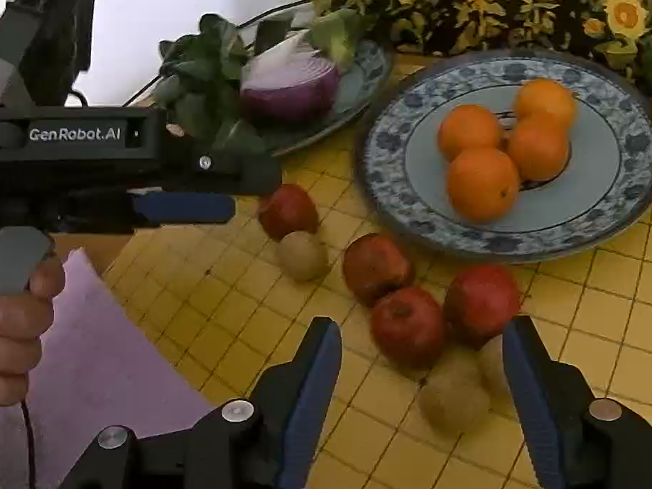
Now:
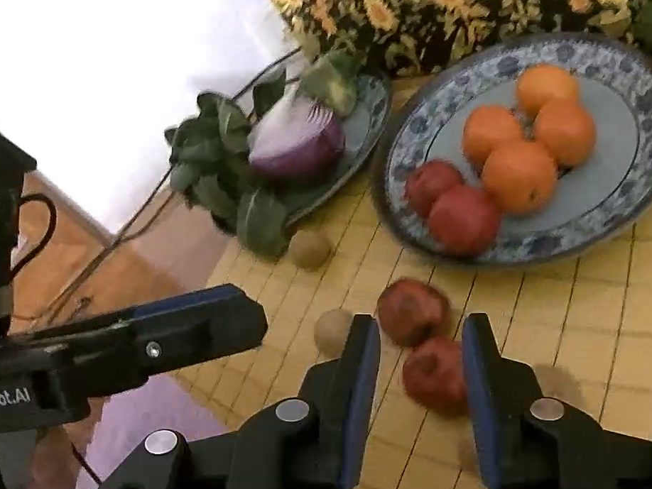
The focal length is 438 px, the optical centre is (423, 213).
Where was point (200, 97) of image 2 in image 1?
[205, 18]
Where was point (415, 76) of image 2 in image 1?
[416, 54]
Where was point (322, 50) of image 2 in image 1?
[333, 6]
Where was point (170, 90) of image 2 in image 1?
[170, 5]
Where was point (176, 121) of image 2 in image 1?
[173, 35]
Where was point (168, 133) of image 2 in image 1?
[163, 44]
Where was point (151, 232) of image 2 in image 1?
hidden
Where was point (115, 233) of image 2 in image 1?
hidden
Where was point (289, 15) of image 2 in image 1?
out of view
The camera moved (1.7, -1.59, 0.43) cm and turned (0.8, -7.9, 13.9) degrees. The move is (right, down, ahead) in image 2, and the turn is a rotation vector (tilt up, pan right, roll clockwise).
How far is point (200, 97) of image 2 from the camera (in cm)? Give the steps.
Same point in image 1: (205, 18)
Lens distortion: too large to triangulate
Estimated depth ≈ 31.7 cm
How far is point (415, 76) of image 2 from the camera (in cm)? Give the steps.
Same point in image 1: (416, 54)
Lens distortion: too large to triangulate
Estimated depth ≈ 35.4 cm
